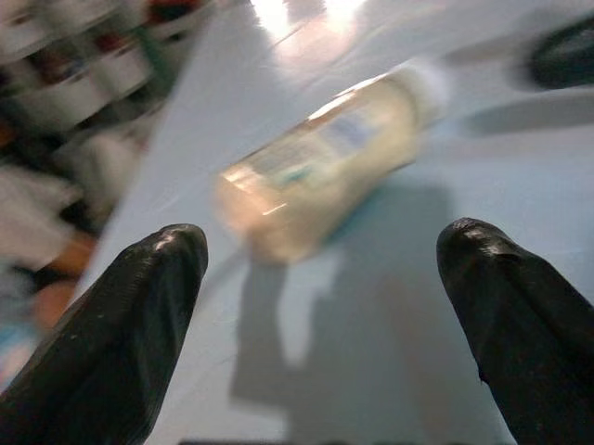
**Question:** In three-dimensional space, how far apart are the spot at pixel [157, 291] and the spot at pixel [465, 276], in millimeters?
**Answer:** approx. 68 millimetres

**Question:** What's the camera depth reading for the spot at pixel [130, 309], in millimeters?
**Answer:** approx. 64 millimetres

**Question:** Depth of the spot at pixel [275, 144] from the viewer, in millimeters?
**Answer:** approx. 182 millimetres

**Question:** how far away is the spot at pixel [465, 276] from the camera in this shot
Report lengths in millimeters.
**Answer:** approx. 87 millimetres

**Question:** From where the camera is, is the spot at pixel [497, 277] the more distant one compared to the spot at pixel [311, 235]? Answer yes or no.
**Answer:** no

**Question:** If you measured straight from the spot at pixel [517, 313] to the spot at pixel [497, 277] with a ruler, what would you get, in millimeters?
**Answer:** approx. 8 millimetres

**Question:** Depth to the spot at pixel [157, 291], please. Report lengths in millimeters.
**Answer:** approx. 73 millimetres

**Question:** Give me the depth of the spot at pixel [517, 313]. Report lengths in millimeters.
**Answer:** approx. 69 millimetres

